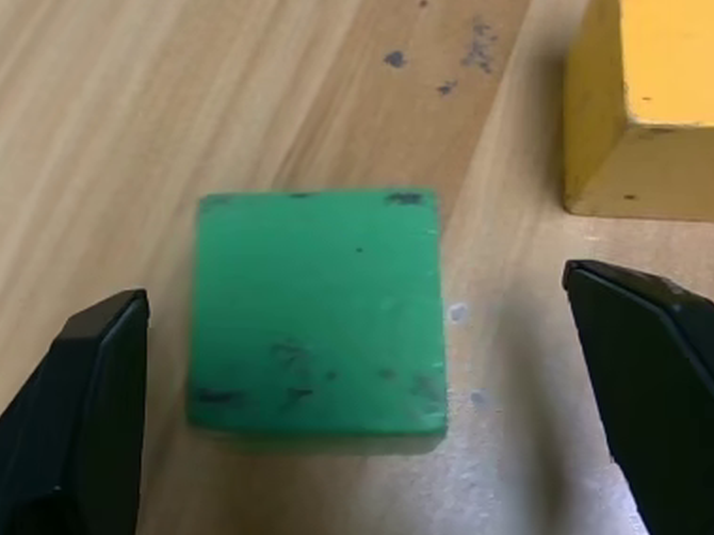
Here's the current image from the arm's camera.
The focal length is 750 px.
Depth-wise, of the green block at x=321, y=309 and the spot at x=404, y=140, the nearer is the green block at x=321, y=309.
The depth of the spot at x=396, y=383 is 116mm.
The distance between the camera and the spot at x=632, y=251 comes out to 163mm.
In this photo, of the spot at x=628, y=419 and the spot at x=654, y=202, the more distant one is the spot at x=654, y=202.
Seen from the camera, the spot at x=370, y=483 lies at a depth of 148mm.
